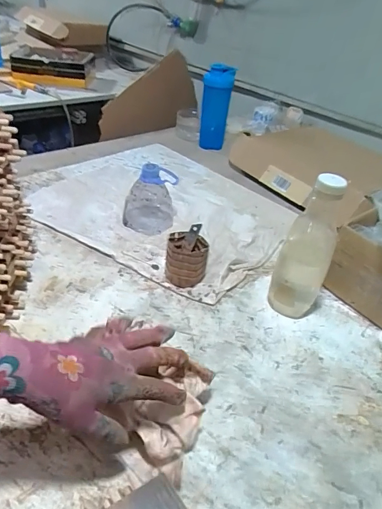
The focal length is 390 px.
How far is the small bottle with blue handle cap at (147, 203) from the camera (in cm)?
76.6
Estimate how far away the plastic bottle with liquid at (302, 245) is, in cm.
58.3
